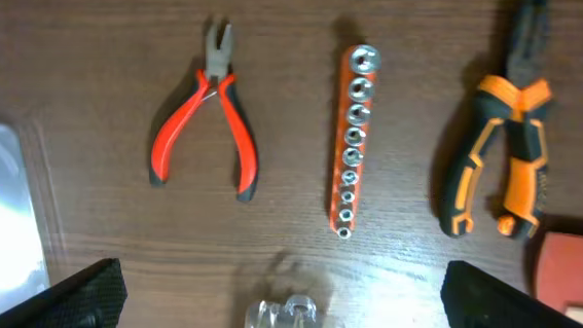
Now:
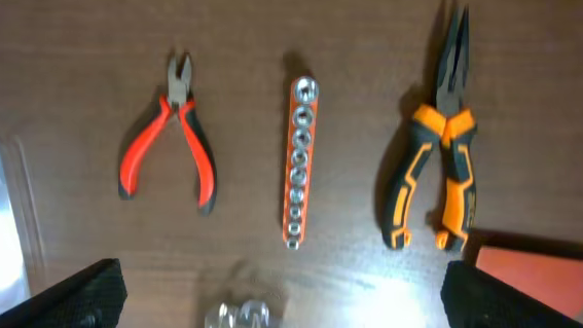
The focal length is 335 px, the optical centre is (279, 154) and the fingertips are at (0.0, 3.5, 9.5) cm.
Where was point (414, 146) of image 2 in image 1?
[480, 121]
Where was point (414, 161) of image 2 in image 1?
[482, 138]
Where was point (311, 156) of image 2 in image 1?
[367, 134]
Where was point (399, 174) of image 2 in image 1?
[462, 152]
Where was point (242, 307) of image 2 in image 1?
[285, 303]
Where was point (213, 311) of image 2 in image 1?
[253, 307]
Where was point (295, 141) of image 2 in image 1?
[348, 117]
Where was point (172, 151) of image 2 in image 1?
[209, 132]
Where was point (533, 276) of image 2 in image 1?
out of view
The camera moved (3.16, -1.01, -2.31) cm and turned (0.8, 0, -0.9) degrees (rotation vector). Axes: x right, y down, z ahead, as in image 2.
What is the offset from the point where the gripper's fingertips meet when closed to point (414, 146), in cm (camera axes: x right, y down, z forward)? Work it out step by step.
In image 1: (480, 121)
Lens distortion: small
With the camera's turn undone = (480, 121) rotated by (-0.8, 0, 0.9) degrees = (480, 129)
Shift in x = 480 - 414 = 66 px
Pixels from centre = 480 - 279 = 201 px
Depth = (focal length * move right - pixels from centre * move ahead) / shift = (335 * 3.16 - 201 * (-2.31)) / 66 = (1058.6 - (-464.31)) / 66 = 1522.91 / 66 = 23.1 cm
Right of the camera = (x - centre x) * depth / focal length = (414 - 279) * 23.1 / 335 = 9.3 cm
Down from the camera = (y - centre y) * depth / focal length = (146 - 154) * 23.1 / 335 = -0.6 cm
From the fingertips = (right, down, depth) - fingertips = (9.3, -0.6, 23.1) - (0.0, 3.5, 9.5) = (9.3, -4.1, 13.6) cm
Between the fingers? no
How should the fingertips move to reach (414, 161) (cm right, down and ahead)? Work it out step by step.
In image 1: (482, 138)
Lens distortion: small
With the camera's turn undone = (482, 138) rotated by (-0.8, 0, 0.9) degrees = (482, 146)
Shift in x = 482 - 414 = 68 px
Pixels from centre = 482 - 279 = 203 px
Depth = (focal length * move right - pixels from centre * move ahead) / shift = (335 * 3.16 - 203 * (-2.31)) / 68 = (1058.6 - (-468.93)) / 68 = 1527.53 / 68 = 22.5 cm
Right of the camera = (x - centre x) * depth / focal length = (414 - 279) * 22.5 / 335 = 9.1 cm
Down from the camera = (y - centre y) * depth / focal length = (161 - 154) * 22.5 / 335 = 0.5 cm
From the fingertips = (right, down, depth) - fingertips = (9.1, 0.5, 22.5) - (0.0, 3.5, 9.5) = (9.1, -3.0, 13.0) cm
Between the fingers? no
